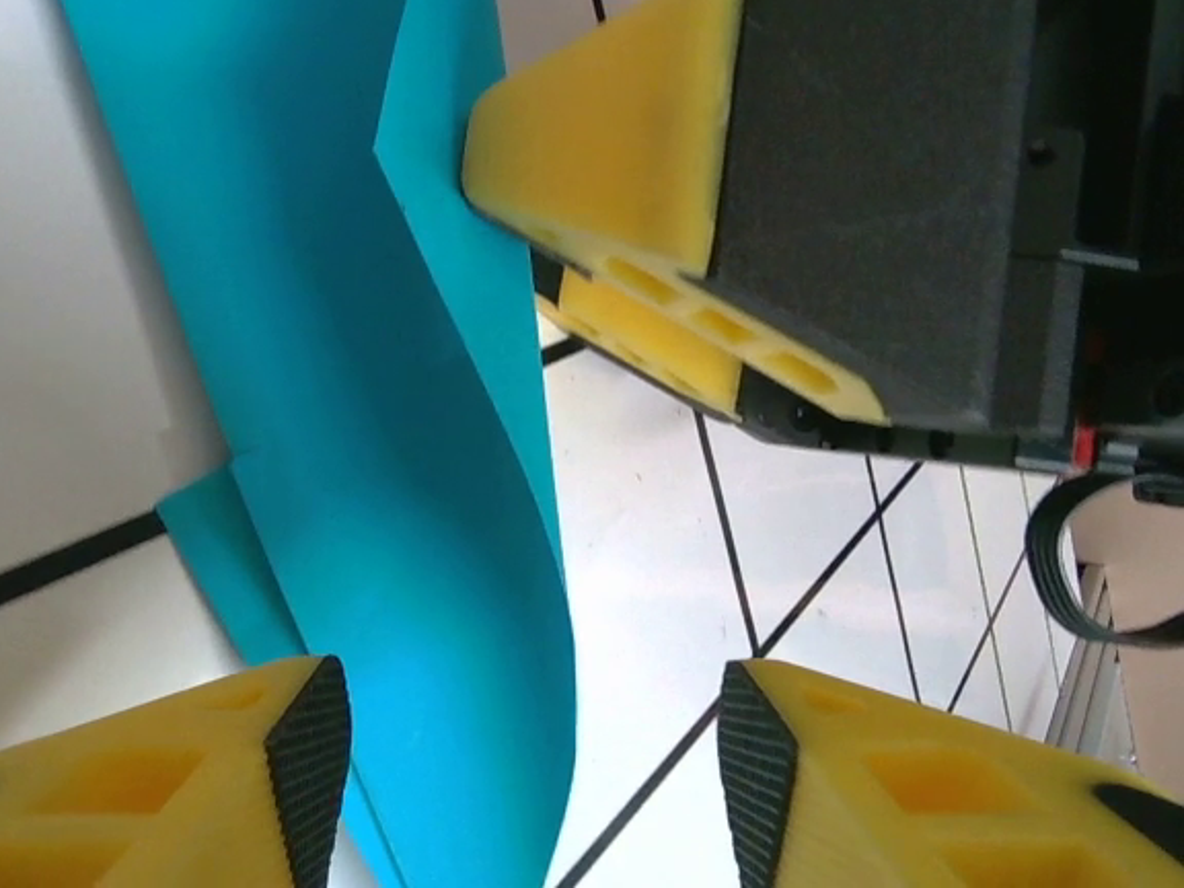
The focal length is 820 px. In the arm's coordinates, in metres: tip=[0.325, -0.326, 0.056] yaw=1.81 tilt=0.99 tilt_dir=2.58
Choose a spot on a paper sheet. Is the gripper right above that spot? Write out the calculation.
Paper sheet: pixel (344, 418)
Going straight down, the gripper lands at: (324, 657)
Error right in the picture ~ -0.001 m
Error up in the picture ~ 0.036 m
Picture right, in the arm's axes = (cos(yaw), sin(yaw)) = (cos(1.81), sin(1.81)) = (-0.237, 0.972)
Picture up, in the arm's axes = (-sin(yaw), cos(yaw)) = (-0.972, -0.237)
Move = error right * picture right + error up * picture up = -0.001 * (-0.237, 0.972) + 0.036 * (-0.972, -0.237) = (-0.035, -0.010) m
New position = tip + move = (0.325, -0.326) + (-0.035, -0.010) = (0.290, -0.336) m
Length of the move = sqrt((-0.035)**2 + (-0.010)**2) = 0.036 m
Lined up (within 0.02 m)? 0.036 >= 0.02, so no
